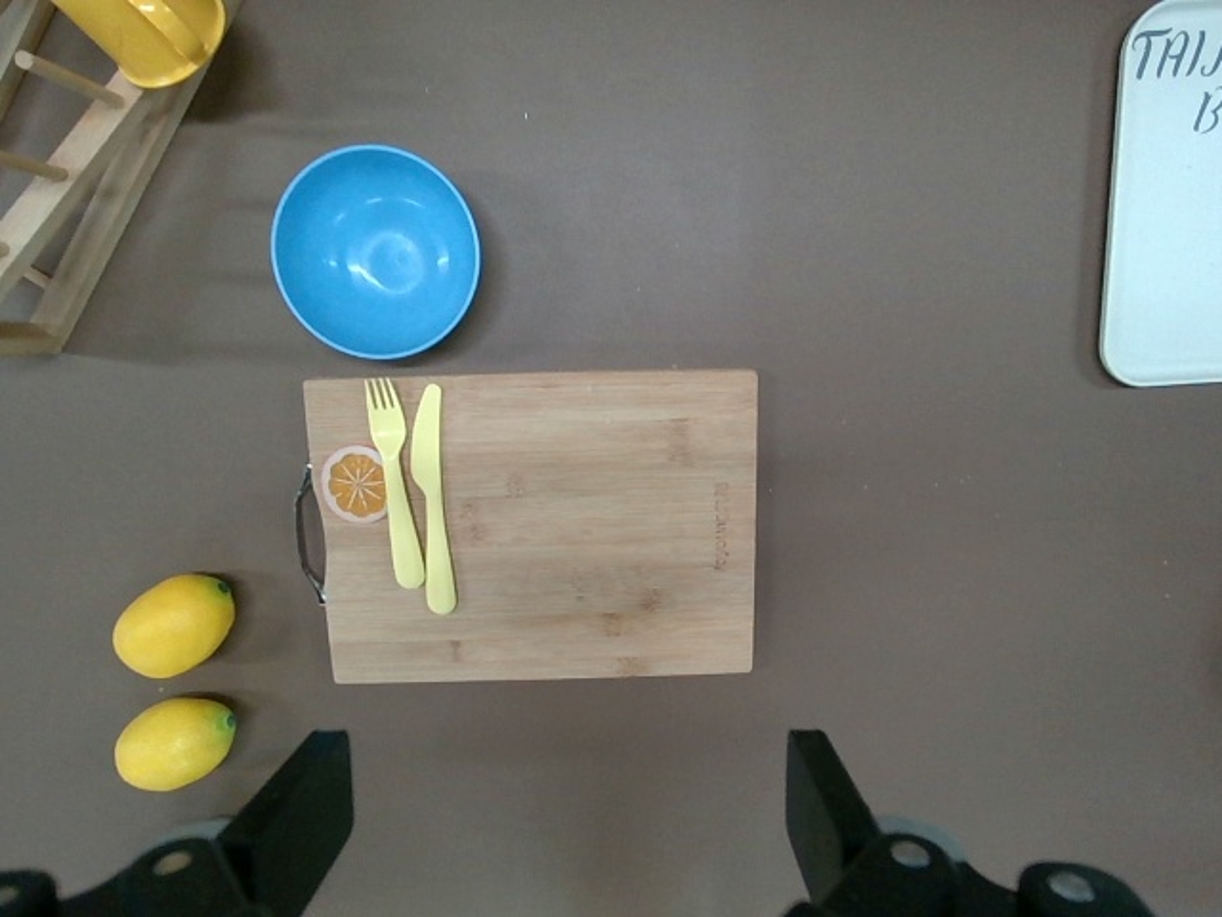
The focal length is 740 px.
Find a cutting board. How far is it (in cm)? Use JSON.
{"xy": [600, 488], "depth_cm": 55.7}
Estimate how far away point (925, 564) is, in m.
0.59
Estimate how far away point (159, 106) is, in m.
0.49
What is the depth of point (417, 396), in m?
0.54
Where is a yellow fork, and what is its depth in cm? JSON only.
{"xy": [388, 428], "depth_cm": 53.8}
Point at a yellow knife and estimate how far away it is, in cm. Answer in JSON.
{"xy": [426, 430], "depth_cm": 54.2}
